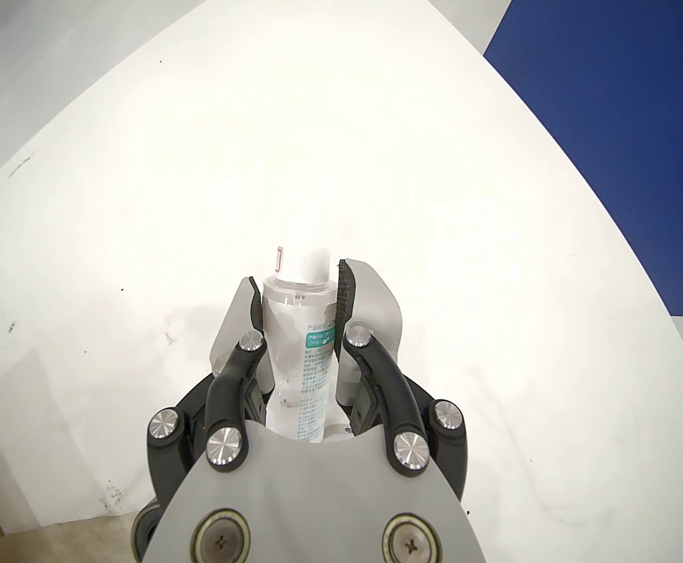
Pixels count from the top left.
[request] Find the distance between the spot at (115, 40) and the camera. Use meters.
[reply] 1.013
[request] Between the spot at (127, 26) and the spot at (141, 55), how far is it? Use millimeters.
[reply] 1379
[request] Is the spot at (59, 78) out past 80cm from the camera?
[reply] Yes
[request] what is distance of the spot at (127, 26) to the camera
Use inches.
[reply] 39.8
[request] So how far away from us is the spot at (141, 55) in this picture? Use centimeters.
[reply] 21.1
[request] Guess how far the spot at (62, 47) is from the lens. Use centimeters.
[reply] 105.6
